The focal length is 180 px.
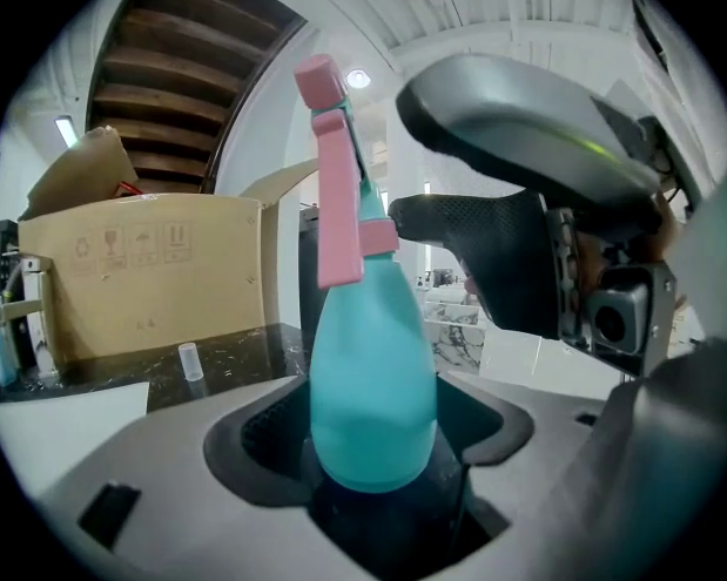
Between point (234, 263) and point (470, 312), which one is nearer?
point (234, 263)

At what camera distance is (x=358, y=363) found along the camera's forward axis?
0.09 metres

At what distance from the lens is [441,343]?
0.61 m

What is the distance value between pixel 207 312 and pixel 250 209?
0.22 meters

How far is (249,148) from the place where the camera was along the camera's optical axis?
84.2 cm

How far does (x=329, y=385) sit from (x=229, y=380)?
0.18m

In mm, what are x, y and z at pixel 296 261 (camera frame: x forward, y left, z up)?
(685, 269, 118)

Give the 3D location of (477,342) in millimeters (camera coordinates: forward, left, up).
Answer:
(531, -390, -179)

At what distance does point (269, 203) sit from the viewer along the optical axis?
34.8 cm

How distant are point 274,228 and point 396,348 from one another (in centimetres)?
69.7

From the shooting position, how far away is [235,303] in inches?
13.06

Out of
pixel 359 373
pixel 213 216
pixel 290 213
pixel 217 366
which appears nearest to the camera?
pixel 359 373

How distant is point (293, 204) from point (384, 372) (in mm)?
739

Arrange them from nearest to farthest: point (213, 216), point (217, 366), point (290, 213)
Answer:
point (217, 366) → point (213, 216) → point (290, 213)

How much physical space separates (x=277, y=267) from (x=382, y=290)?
633mm

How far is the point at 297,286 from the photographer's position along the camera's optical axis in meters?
0.70

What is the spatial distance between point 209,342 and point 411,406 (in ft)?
1.23

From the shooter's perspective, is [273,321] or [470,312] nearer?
[273,321]

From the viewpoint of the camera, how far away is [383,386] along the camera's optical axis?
83mm

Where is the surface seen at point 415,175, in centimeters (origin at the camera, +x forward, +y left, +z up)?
(111.4, -36.6, 83.1)

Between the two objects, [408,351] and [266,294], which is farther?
[266,294]

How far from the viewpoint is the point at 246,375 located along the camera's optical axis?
193 millimetres

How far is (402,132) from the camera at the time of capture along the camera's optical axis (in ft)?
3.72
